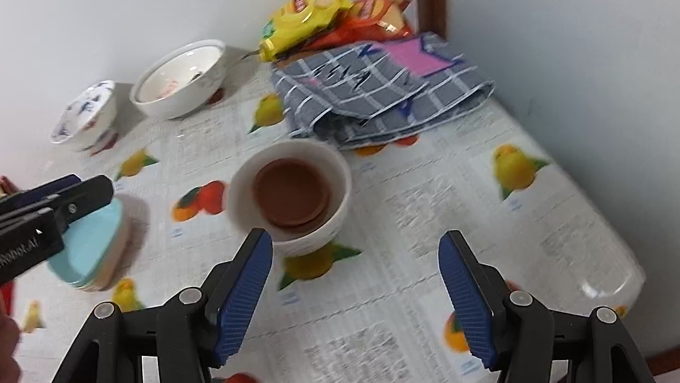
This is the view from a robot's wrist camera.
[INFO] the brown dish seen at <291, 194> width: 7.5 cm
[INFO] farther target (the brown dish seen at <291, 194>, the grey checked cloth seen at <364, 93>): the grey checked cloth
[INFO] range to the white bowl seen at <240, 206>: 29.2 cm
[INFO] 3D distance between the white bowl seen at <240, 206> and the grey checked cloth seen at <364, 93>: 22.1 cm
